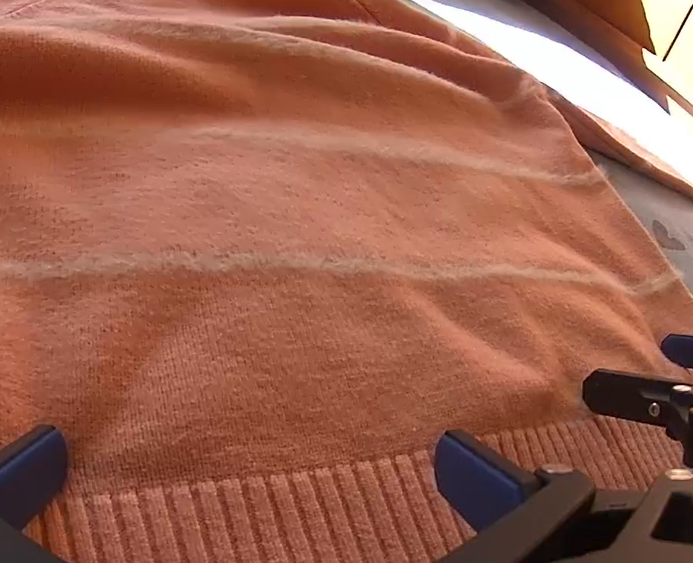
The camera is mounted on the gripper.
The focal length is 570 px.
Question: How much distance separates the camera from the spot at pixel x=657, y=191, in millimetres?
Answer: about 477 millimeters

Question: Any idea how far the spot at pixel x=472, y=135 is from the spot at pixel x=657, y=191, in millimetres?
Answer: about 238 millimeters

Question: The spot at pixel x=317, y=452 or the spot at pixel x=57, y=151, which one's closer?
Answer: the spot at pixel x=317, y=452

